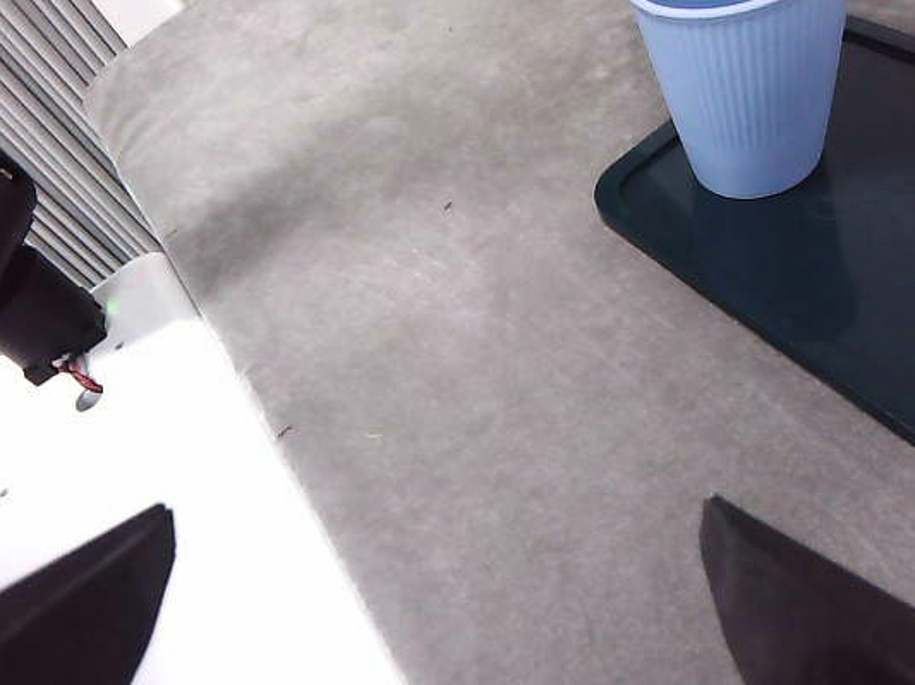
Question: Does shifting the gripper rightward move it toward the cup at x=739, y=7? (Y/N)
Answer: Y

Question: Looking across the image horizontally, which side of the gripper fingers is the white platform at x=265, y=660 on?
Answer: left

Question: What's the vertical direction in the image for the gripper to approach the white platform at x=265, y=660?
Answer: down

